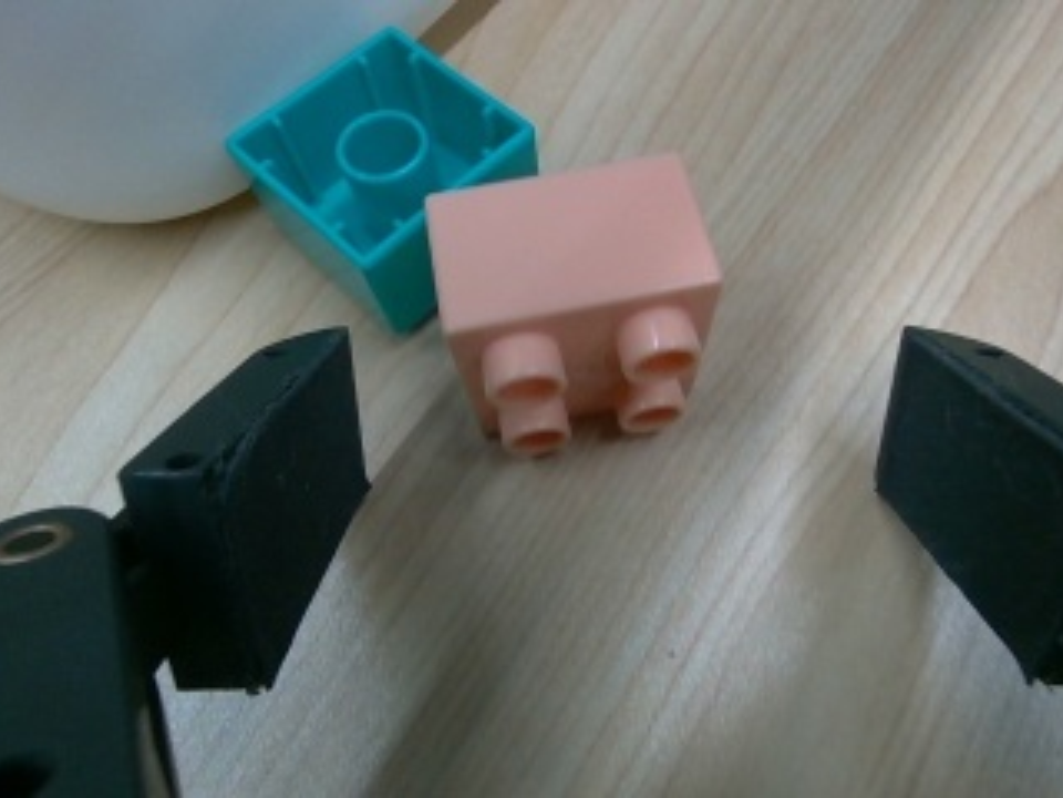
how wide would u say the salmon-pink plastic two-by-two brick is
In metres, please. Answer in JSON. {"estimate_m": 0.030}
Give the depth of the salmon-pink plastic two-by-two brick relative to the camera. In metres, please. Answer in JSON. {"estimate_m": 0.081}
